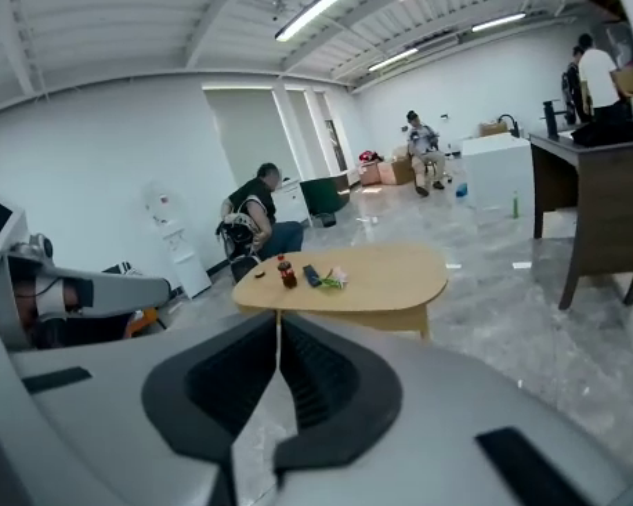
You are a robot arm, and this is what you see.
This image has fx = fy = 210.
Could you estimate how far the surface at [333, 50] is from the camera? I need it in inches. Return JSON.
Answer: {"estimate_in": 114.5}
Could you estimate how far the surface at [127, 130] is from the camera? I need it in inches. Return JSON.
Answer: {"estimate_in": 58.3}
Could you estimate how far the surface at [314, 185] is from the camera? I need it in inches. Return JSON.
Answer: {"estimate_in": 122.3}
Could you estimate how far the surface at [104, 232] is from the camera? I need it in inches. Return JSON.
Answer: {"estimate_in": 59.4}
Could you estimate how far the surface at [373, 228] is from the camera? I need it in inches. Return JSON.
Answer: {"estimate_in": 95.7}
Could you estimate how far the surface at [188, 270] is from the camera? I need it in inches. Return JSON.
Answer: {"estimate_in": 78.9}
